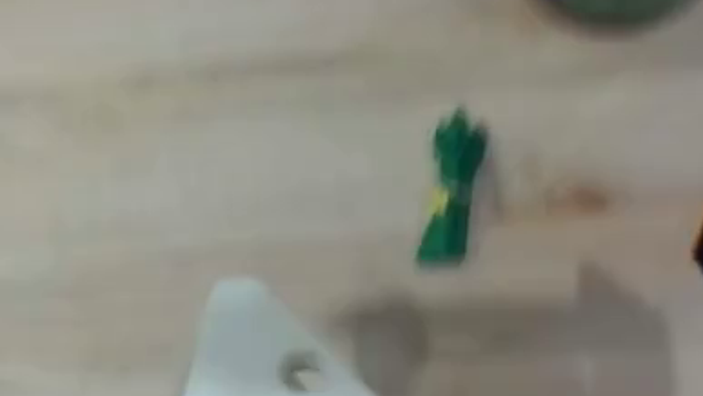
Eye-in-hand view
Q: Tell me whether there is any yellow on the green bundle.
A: Yes, a small yellow patch.
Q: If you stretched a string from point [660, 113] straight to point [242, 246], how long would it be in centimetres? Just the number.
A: 29.3
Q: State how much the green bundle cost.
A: I can't tell what the green bundle cost from a photo.
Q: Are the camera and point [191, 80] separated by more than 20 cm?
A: yep
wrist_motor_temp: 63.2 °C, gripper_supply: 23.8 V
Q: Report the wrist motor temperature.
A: The wrist motor temperature is 63.2 °C.
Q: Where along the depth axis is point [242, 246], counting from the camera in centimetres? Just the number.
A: 45.0
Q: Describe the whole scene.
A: A blurry view shows a pale, wood-like surface with a small green bundle lying on it. A white pointed piece with a hole in it sticks up from the bottom edge, and part of a rounded green object shows at the top right. Soft shadows fall across the lower part of the surface.
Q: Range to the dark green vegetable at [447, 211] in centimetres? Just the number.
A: 41.4
